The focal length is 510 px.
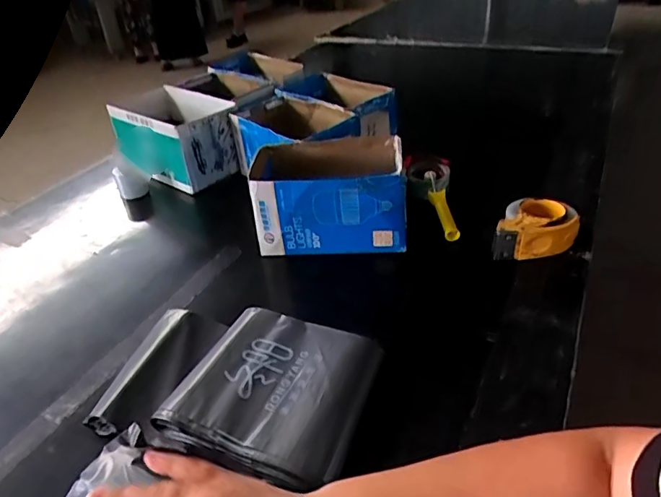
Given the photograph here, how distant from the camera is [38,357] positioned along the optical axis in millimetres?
748

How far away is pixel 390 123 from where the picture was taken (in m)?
1.167

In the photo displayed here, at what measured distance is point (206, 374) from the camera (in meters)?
0.656

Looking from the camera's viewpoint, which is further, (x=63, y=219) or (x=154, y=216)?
(x=154, y=216)

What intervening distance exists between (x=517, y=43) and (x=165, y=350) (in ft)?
6.185

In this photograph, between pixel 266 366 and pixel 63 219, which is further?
pixel 63 219

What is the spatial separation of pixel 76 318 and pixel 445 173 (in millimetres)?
729

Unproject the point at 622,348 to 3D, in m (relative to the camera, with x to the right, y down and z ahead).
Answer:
(0.931, 0.319, 1.618)

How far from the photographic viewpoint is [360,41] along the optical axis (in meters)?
2.115

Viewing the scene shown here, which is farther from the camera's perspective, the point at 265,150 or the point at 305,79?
the point at 305,79

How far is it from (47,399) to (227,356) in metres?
0.265

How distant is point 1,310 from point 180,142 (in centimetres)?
45.4

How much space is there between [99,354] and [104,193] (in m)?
0.504

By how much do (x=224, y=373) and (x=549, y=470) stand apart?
0.421 metres

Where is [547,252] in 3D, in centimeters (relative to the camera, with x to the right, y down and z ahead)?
(36.6, 0.7, 85.6)

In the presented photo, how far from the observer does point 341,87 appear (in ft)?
4.139

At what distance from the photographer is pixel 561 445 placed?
1.169ft

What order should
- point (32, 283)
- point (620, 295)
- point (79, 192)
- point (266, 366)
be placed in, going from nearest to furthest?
1. point (266, 366)
2. point (32, 283)
3. point (79, 192)
4. point (620, 295)

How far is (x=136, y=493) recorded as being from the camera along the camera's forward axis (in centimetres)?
35.2

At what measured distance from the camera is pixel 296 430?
589 mm

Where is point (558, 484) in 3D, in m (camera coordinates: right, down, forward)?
(0.149, 0.154, 0.330)

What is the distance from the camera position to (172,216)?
123.2 centimetres

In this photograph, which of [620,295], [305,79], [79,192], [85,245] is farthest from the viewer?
[620,295]
